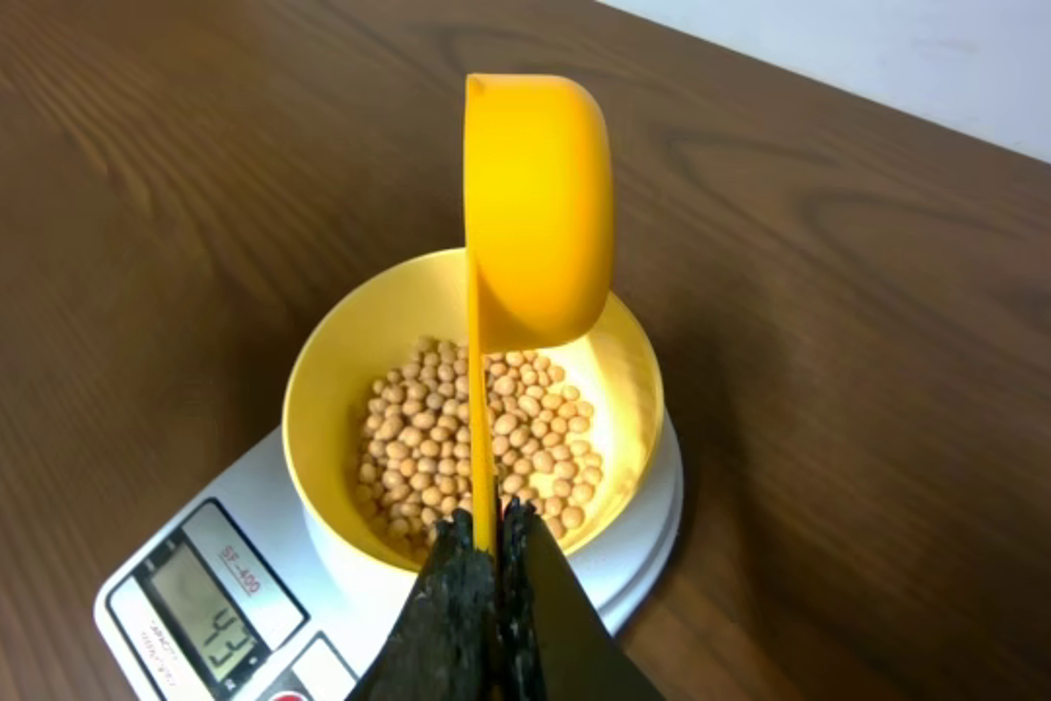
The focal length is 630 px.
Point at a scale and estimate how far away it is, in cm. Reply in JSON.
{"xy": [236, 616], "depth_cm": 23.0}
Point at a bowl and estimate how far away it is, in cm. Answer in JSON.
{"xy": [409, 304], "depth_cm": 23.9}
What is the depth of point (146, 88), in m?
0.474
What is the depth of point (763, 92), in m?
0.400
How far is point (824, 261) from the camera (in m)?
0.320
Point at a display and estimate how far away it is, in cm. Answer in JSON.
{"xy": [197, 602], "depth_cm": 23.5}
